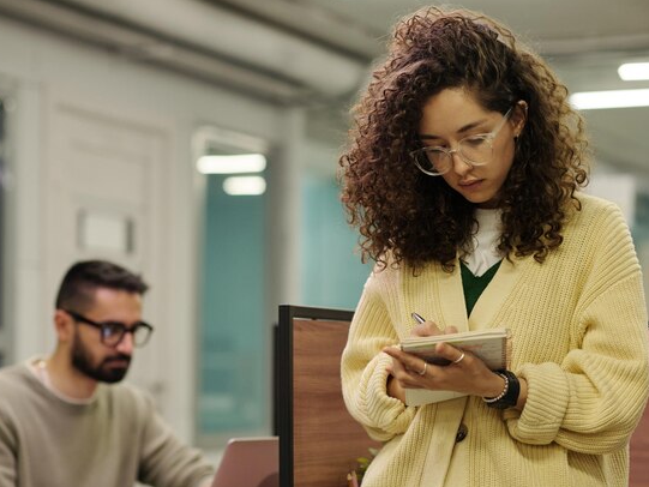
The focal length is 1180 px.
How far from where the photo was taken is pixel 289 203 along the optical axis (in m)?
7.60

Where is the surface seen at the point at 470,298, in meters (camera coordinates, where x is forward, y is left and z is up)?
(1.71, -0.21, -0.08)

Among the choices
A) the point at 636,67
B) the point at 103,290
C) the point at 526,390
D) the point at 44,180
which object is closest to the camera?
the point at 526,390

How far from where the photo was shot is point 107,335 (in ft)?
11.3

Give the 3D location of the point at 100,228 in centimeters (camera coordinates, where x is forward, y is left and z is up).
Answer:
(598, 113, 8)

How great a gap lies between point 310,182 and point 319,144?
28 cm

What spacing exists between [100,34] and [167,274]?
4.97ft

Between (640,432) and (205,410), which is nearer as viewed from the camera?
(640,432)

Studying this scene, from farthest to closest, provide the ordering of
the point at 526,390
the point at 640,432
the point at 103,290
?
the point at 103,290 → the point at 640,432 → the point at 526,390

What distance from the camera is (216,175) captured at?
7.12 meters

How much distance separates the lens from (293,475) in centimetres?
209

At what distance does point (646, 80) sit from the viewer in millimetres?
6895

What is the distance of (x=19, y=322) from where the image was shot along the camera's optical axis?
537cm

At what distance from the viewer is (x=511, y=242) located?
1693 millimetres

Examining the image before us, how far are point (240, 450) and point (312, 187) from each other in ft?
19.1

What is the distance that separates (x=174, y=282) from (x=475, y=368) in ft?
16.8

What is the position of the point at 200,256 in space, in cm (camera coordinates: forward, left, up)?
(677, 71, -7)

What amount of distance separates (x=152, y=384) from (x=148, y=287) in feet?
9.54

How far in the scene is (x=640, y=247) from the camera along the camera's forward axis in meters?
12.1

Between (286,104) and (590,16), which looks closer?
(590,16)

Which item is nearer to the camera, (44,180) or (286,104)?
(44,180)

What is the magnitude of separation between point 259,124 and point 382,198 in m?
5.70

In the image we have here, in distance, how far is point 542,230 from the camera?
167cm
